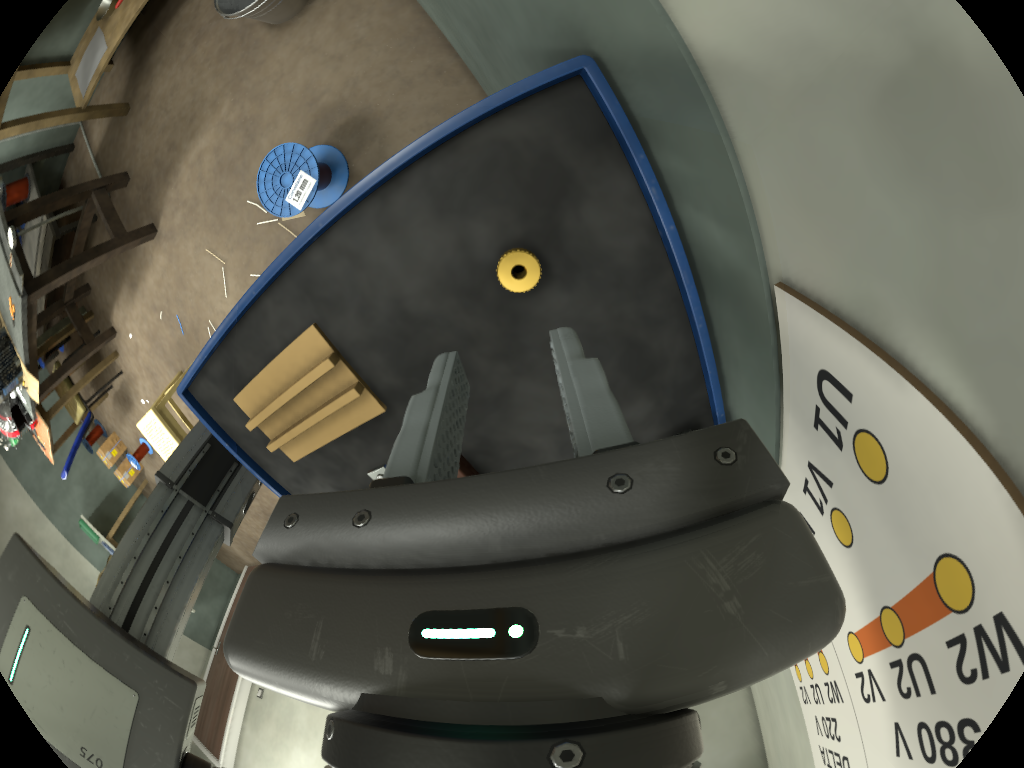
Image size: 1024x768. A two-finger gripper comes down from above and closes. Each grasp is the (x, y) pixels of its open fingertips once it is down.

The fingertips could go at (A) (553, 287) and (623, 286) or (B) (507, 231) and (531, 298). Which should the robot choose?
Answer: B

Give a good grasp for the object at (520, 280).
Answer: [[481, 271], [555, 264]]

